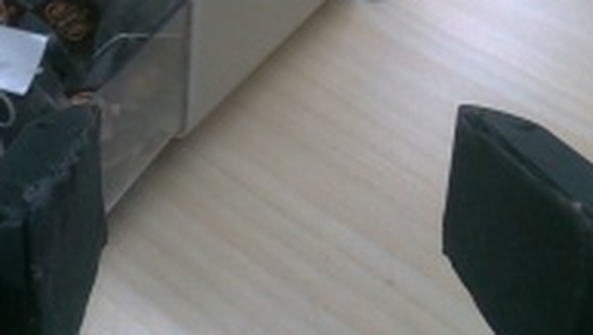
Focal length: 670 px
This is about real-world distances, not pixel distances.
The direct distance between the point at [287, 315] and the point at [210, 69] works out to 8.4 centimeters.
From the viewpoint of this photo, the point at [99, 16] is 21.2 centimeters away.
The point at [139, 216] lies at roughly 23.4 centimeters from the camera.
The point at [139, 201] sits 23.7 centimeters from the camera.
